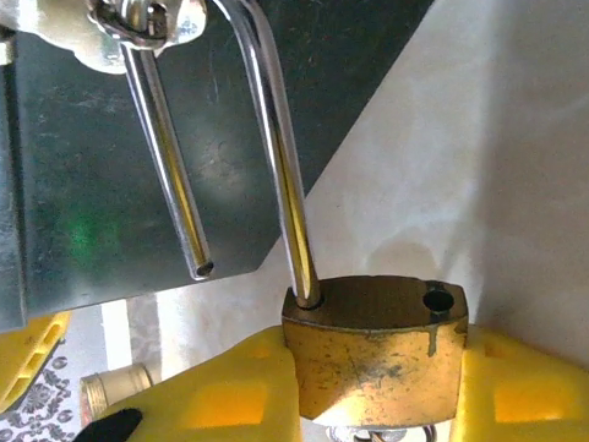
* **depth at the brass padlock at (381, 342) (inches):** 3
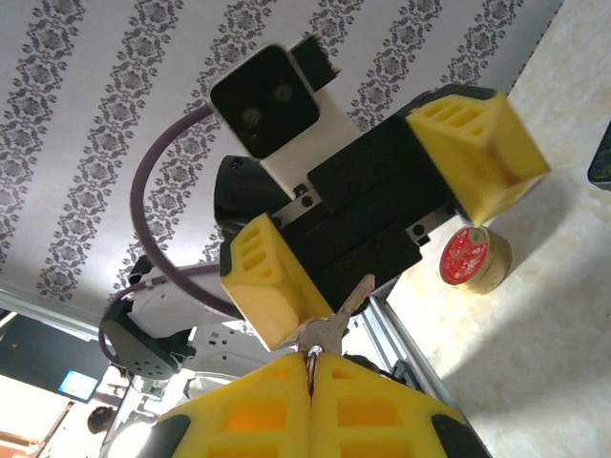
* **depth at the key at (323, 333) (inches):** 4
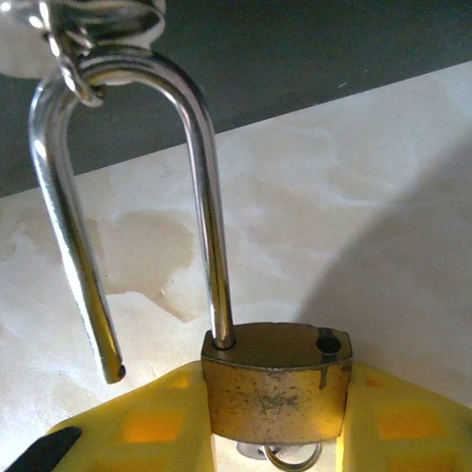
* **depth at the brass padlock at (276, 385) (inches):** 3
